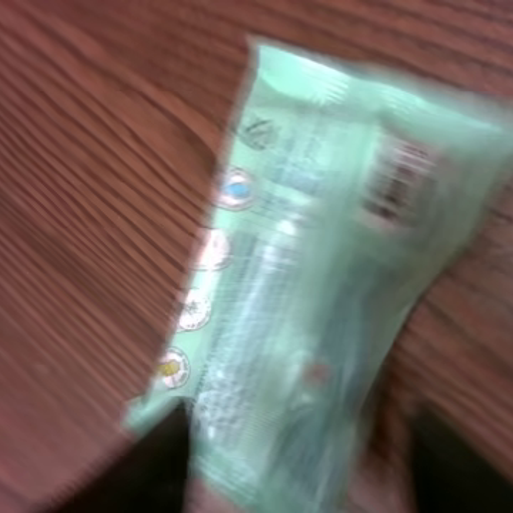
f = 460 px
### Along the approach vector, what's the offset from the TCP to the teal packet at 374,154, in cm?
That'd be 5.7 centimetres.

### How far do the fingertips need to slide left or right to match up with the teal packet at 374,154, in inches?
My estimate is 0.8 inches to the right.

